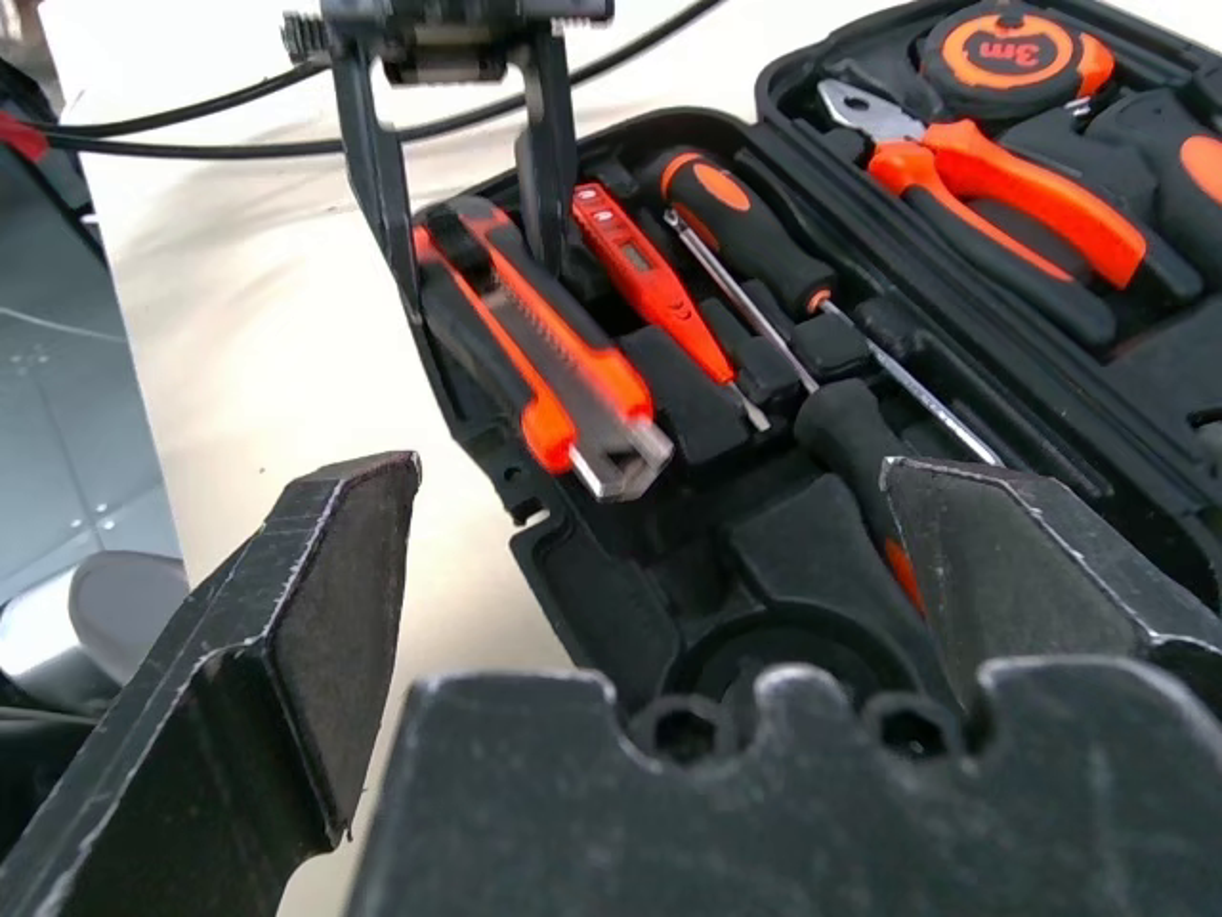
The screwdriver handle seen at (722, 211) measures 2.2 centimetres across.
